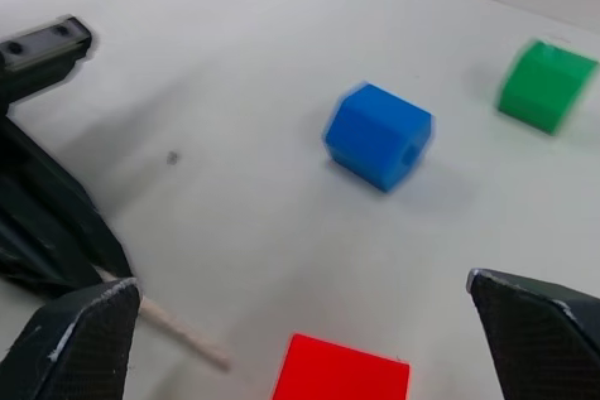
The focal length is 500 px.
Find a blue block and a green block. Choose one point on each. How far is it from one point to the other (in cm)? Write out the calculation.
Blue block: pixel (377, 136), depth ~ 17.3 cm
Green block: pixel (542, 87), depth ~ 20.5 cm
Offset in the image plane ~ 8.2 cm
Depth offset = 20.5 - 17.3 = 3.2 cm
Distance = sqrt(offset in the image plane**2 + depth offset**2) = sqrt(8.2**2 + 3.2**2) = 8.8 cm
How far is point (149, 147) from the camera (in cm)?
20.5
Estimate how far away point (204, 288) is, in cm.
15.7
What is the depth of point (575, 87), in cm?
19.8
